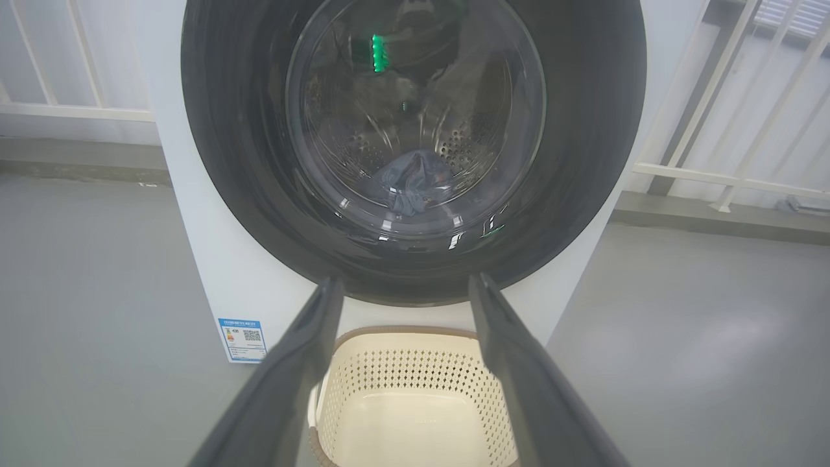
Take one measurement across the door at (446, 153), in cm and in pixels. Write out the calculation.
True size ≈ 47.7 cm
Edge pixels: (200, 153), (629, 153)
Size in the image = 629 - 200 = 429 px
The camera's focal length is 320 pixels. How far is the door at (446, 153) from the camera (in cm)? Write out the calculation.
Depth = focal length · true size / size in the image = 320 · 47.7 / 429 = 35.6 cm
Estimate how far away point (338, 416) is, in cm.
51.6
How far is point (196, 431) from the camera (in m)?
0.481
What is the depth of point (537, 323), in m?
0.562
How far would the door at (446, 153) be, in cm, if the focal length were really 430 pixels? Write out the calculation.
Depth = focal length · true size / size in the image = 430 · 47.7 / 429 = 47.8 cm
